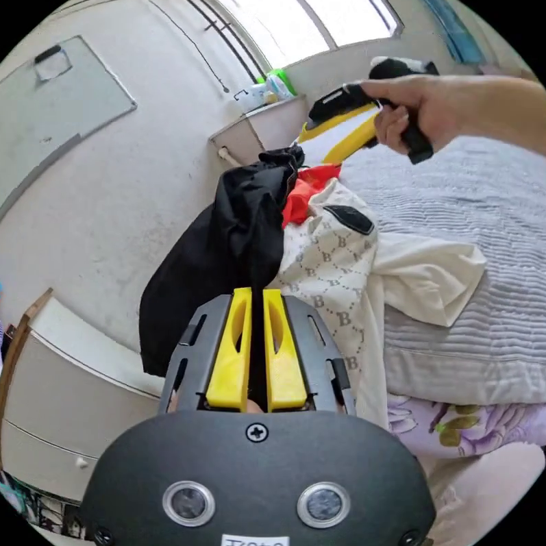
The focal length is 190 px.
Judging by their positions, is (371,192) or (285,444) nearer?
(285,444)

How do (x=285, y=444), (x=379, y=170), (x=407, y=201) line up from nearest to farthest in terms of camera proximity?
(x=285, y=444), (x=407, y=201), (x=379, y=170)

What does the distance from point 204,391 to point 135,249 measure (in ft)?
3.816

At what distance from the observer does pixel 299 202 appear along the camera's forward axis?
401mm

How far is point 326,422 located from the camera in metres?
0.047

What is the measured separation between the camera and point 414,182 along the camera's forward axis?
1.365 ft

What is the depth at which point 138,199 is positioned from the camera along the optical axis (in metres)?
0.890

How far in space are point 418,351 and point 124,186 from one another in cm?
133.7

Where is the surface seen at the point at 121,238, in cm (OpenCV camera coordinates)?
(-83.4, -20.4, 85.7)

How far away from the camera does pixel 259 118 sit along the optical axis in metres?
1.018

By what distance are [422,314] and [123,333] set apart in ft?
4.381

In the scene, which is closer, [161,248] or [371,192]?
[371,192]

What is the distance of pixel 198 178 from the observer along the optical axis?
112.9 centimetres

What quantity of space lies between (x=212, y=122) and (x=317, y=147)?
2.823 ft

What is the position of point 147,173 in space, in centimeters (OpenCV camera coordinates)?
(-72.5, -59.4, 90.1)

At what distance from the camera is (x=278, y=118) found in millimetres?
1185

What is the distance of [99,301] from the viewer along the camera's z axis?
0.795 metres

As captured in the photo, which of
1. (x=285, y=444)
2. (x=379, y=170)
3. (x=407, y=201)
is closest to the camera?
(x=285, y=444)

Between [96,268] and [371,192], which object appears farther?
[96,268]

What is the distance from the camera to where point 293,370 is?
0.232 ft

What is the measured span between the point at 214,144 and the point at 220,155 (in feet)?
0.342

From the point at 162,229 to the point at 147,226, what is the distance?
95mm

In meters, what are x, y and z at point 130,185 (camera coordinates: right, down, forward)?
(-0.796, -0.504, 0.844)
